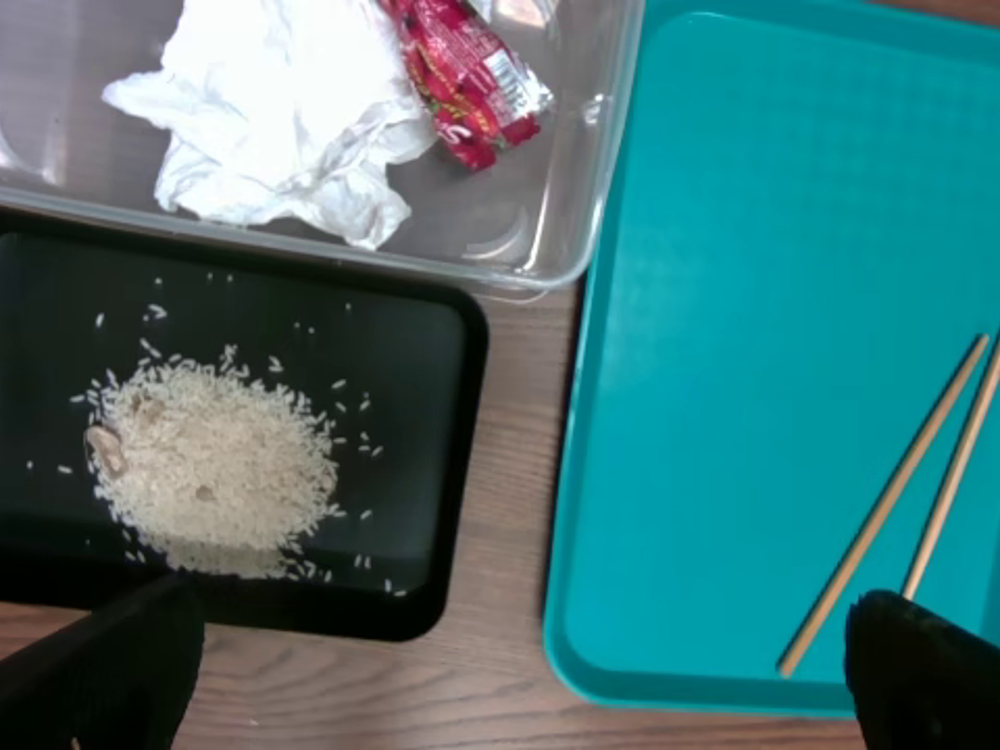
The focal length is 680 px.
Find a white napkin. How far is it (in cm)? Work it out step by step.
Location: (282, 94)
Opposite edges: (124, 79), (434, 136)
Size in pixels = sqrt((434 - 124)^2 + (136 - 79)^2) = 315 px
True size: about 15.4 cm
Distance from the camera = focal length * true size / size in pixels = 680 * 15.4 / 315 = 33.2 cm
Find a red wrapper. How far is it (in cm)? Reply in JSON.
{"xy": [486, 94], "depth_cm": 34.1}
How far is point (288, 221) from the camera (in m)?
0.34
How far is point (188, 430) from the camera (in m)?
0.36
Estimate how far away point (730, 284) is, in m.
0.39
